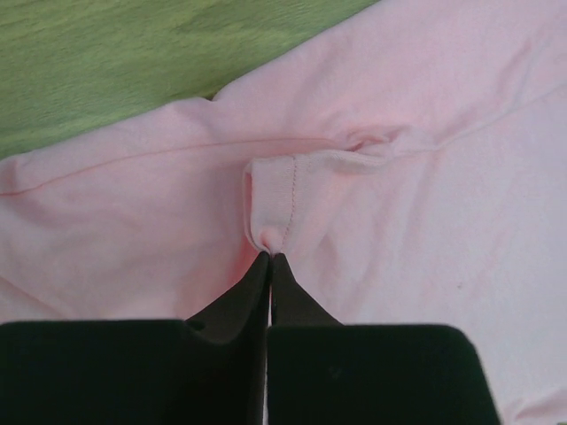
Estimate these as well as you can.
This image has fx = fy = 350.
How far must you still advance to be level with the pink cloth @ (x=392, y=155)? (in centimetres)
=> 6.5 centimetres
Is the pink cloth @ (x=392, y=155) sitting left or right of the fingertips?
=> right
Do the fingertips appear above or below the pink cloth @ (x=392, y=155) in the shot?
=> below
